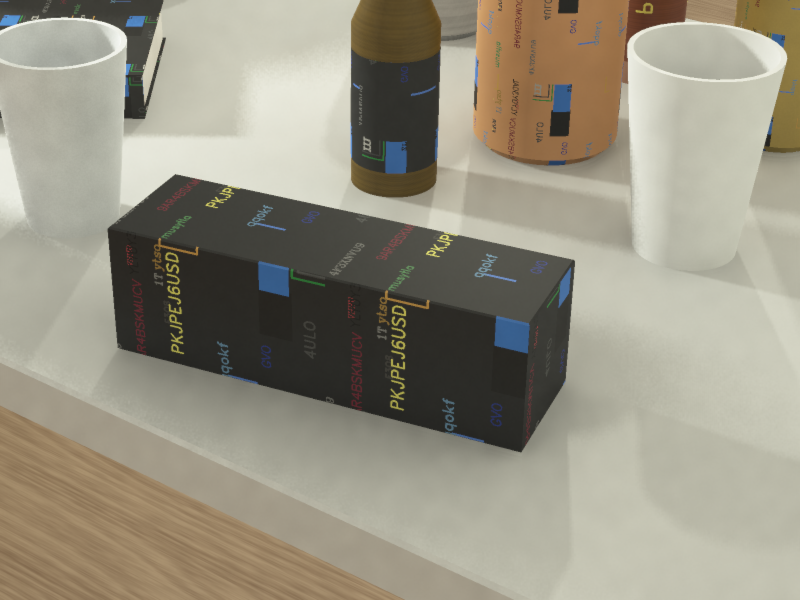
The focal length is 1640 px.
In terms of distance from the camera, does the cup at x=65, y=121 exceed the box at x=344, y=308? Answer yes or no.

yes

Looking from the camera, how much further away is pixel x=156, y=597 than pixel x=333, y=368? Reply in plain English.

Around 116.3 cm, I think.

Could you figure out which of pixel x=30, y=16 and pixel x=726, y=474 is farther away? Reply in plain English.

Pixel x=30, y=16 is further.

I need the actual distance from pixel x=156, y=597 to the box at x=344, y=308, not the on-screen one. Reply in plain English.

About 125.6 cm, straight-line.

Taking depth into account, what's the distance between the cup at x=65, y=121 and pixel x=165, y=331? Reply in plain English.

Close to 13.9 cm.

